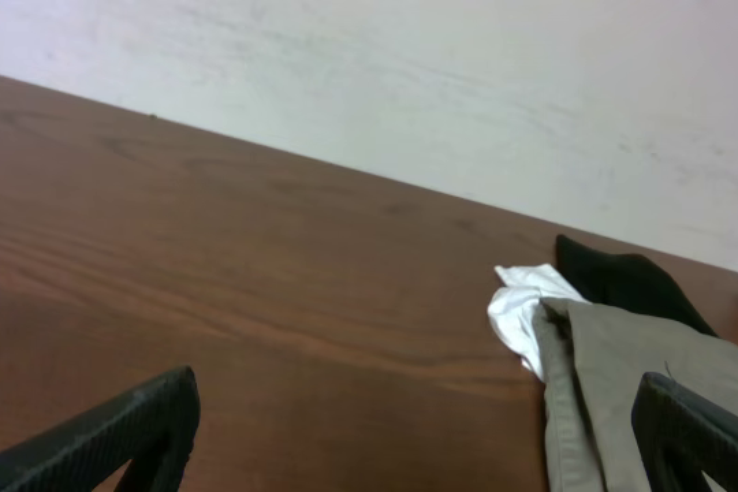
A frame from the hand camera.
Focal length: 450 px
**whats the distance gripper tips -> the grey-beige garment @ x=630, y=343**
289 millimetres

**How much lateral travel brings the tool tip in line with the white cloth @ x=533, y=282?**
right: 121 millimetres

